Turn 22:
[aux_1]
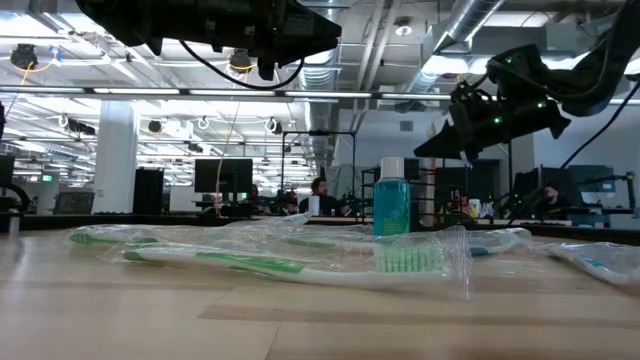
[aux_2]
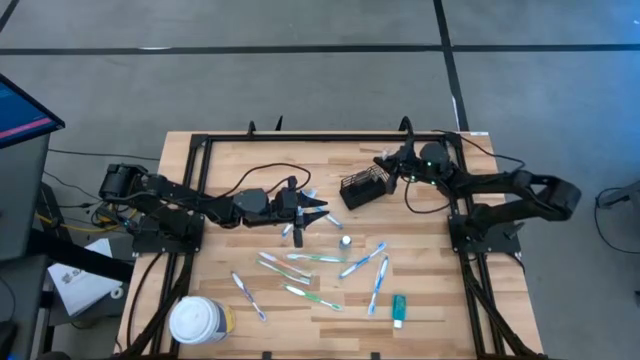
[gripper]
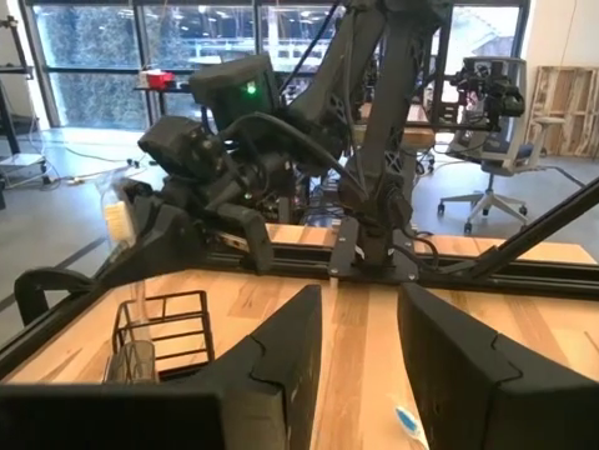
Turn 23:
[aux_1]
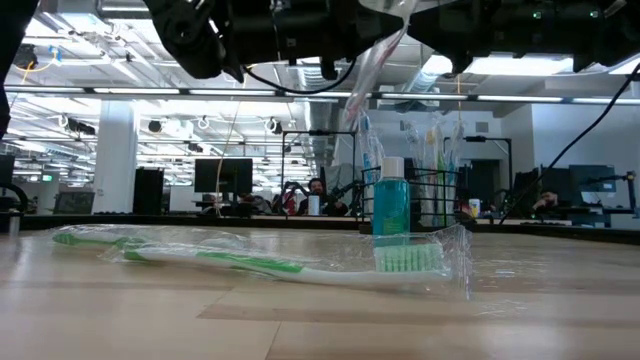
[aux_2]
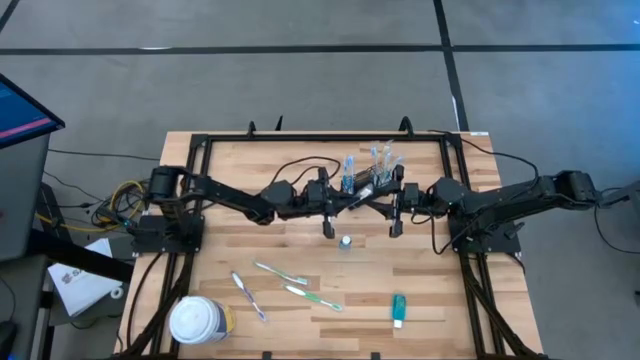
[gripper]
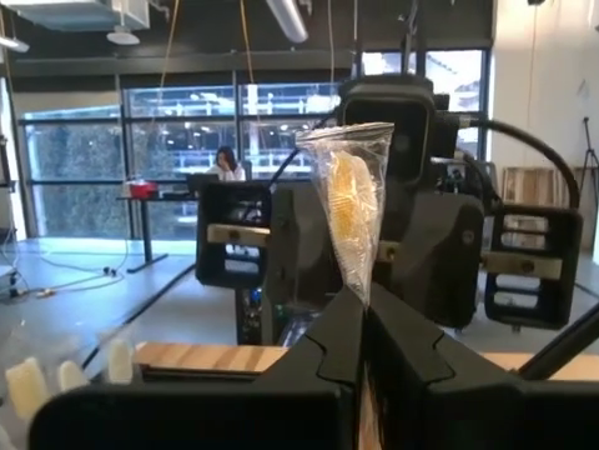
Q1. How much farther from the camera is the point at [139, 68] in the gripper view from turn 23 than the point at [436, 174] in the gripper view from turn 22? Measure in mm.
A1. 692mm

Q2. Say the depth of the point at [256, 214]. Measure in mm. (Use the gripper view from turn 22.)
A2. 306mm

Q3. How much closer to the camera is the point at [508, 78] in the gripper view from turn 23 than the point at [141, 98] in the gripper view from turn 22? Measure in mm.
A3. 855mm

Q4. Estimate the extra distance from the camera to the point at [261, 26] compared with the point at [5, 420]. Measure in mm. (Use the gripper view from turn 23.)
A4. 4025mm

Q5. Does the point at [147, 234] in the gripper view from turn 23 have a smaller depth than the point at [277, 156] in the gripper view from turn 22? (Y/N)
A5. N

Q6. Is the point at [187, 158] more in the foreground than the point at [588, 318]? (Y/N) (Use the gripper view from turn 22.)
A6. Y

